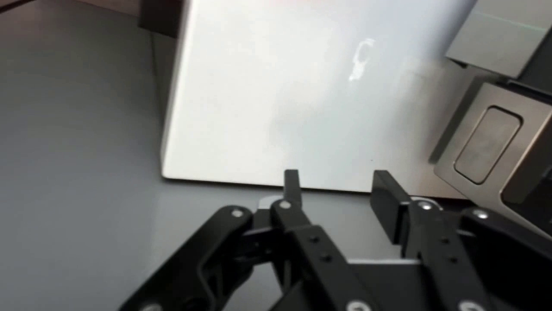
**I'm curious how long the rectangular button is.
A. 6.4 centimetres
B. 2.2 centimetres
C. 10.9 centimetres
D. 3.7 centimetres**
A. 6.4 centimetres

